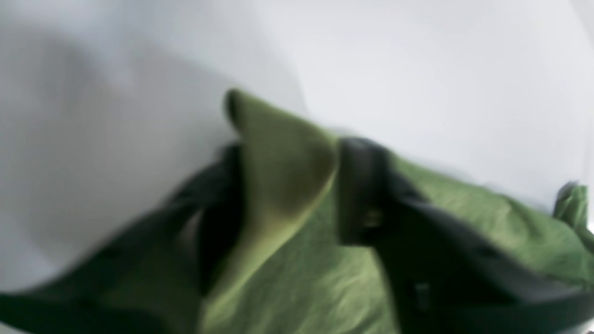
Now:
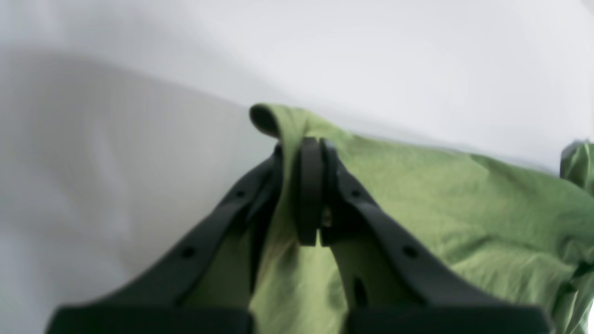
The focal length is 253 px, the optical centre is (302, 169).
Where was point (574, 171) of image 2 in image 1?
[566, 213]
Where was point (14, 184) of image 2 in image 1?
out of view
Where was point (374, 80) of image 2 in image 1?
[428, 75]
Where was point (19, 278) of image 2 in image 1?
out of view
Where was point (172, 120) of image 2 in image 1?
[163, 66]
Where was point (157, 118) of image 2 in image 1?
[138, 58]
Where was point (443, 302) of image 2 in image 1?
on the gripper
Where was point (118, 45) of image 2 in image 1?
out of view
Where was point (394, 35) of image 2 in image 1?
[457, 26]
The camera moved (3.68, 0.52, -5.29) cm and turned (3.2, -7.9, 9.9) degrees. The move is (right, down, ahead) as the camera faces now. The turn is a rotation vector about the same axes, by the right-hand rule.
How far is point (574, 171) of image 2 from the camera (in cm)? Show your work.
In image 1: (566, 213)
Lens distortion: too large to triangulate
Estimated depth ≈ 31.3 cm
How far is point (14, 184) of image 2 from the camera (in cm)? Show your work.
In image 1: out of view, so can't triangulate
Estimated depth ≈ 13.4 cm
